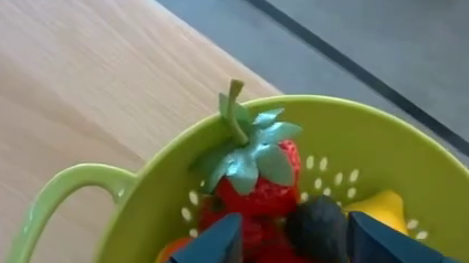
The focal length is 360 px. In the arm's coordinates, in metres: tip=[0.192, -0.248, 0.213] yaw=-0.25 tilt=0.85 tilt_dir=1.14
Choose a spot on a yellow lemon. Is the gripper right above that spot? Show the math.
Yellow lemon: pixel (386, 208)
Where the gripper would land: (274, 260)
Gap right in the picture ≈ 0.047 m
Gap up in the picture ≈ 0.021 m
Picture right, in the arm's axes = (cos(yaw), sin(yaw)) = (cos(-0.25), sin(-0.25)) = (0.969, -0.247)
Picture up, in the arm's axes = (-sin(yaw), cos(yaw)) = (0.247, 0.969)
Move = gap right × picture right + gap up × picture up = 0.047 × (0.969, -0.247) + 0.021 × (0.247, 0.969) = (0.051, 0.009) m
Goal = tip + move = (0.192, -0.248) + (0.051, 0.009) = (0.243, -0.239) m
Length of the move = √(0.051² + 0.009²) = 0.052 m
Lined up (within 0.02 m)? 0.052 ≥ 0.02, so no
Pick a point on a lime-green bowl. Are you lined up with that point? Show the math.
Lime-green bowl: pixel (447, 195)
Where the gripper would land: (274, 260)
Gap right in the picture ≈ 0.070 m
Gap up in the picture ≈ 0.025 m
Picture right, in the arm's axes = (cos(yaw), sin(yaw)) = (cos(-0.25), sin(-0.25)) = (0.969, -0.247)
Picture up, in the arm's axes = (-sin(yaw), cos(yaw)) = (0.247, 0.969)
Move = gap right × picture right + gap up × picture up = 0.070 × (0.969, -0.247) + 0.025 × (0.247, 0.969) = (0.074, 0.007) m
Goal = tip + move = (0.192, -0.248) + (0.074, 0.007) = (0.266, -0.241) m
Length of the move = √(0.074² + 0.007²) = 0.074 m
Lined up (within 0.02 m)? 0.074 ≥ 0.02, so no
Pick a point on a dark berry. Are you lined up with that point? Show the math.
Dark berry: pixel (316, 228)
Where the gripper would land: (274, 260)
Gap right in the picture ≈ 0.015 m
Gap up in the picture ≈ 0.010 m
Picture right, in the arm's axes = (cos(yaw), sin(yaw)) = (cos(-0.25), sin(-0.25)) = (0.969, -0.247)
Picture up, in the arm's axes = (-sin(yaw), cos(yaw)) = (0.247, 0.969)
Move = gap right × picture right + gap up × picture up = 0.015 × (0.969, -0.247) + 0.010 × (0.247, 0.969) = (0.017, 0.006) m
Goal = tip + move = (0.192, -0.248) + (0.017, 0.006) = (0.209, -0.242) m
Length of the move = √(0.017² + 0.006²) = 0.018 m
Lined up (within 0.02 m)? 0.018 < 0.02, so yes
